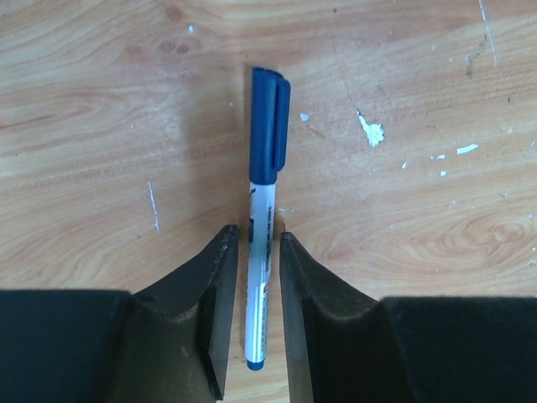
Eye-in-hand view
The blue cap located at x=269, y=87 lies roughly 6.2 centimetres from the fingertips.
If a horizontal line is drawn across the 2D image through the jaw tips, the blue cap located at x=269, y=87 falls above it.
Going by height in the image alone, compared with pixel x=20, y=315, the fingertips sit higher.
